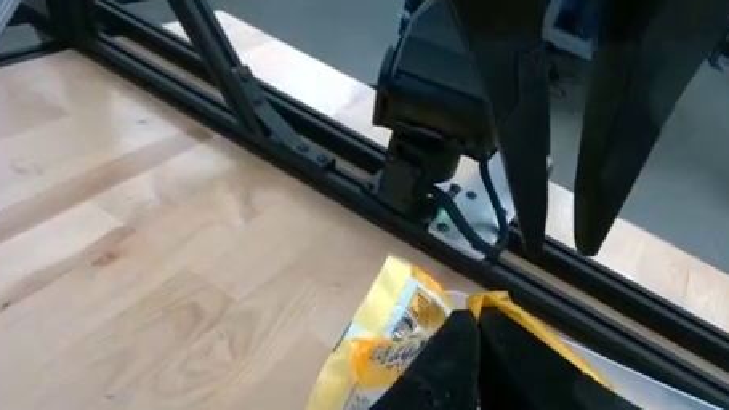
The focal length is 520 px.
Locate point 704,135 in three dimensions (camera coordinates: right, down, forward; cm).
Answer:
(193.1, -40.2, 277.1)

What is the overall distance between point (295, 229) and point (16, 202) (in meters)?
0.18

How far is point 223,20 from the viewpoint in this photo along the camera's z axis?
65.2 centimetres

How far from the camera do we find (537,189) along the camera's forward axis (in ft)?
0.40

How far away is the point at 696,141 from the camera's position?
267.9 centimetres

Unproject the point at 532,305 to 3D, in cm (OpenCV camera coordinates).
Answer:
(12.7, 7.6, 37.6)

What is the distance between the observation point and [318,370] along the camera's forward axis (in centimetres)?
31.3

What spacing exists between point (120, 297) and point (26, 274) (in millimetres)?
57

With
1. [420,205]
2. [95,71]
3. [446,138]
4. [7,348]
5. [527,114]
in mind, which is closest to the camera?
[527,114]

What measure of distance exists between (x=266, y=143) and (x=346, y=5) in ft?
8.93

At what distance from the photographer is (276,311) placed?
0.34 metres

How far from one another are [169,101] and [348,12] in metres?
2.59

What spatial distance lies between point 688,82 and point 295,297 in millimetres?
288

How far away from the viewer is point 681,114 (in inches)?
115.52

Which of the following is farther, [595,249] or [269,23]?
[269,23]

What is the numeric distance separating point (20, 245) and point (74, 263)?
3.6 centimetres

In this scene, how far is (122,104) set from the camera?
482 mm

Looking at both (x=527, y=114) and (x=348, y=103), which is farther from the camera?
(x=348, y=103)

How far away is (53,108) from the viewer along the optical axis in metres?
0.46

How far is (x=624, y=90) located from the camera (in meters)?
0.11

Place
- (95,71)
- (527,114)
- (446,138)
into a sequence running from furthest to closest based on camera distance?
1. (95,71)
2. (446,138)
3. (527,114)

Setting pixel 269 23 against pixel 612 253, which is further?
pixel 269 23

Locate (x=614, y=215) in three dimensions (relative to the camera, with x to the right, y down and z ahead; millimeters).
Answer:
(61, 2, 120)
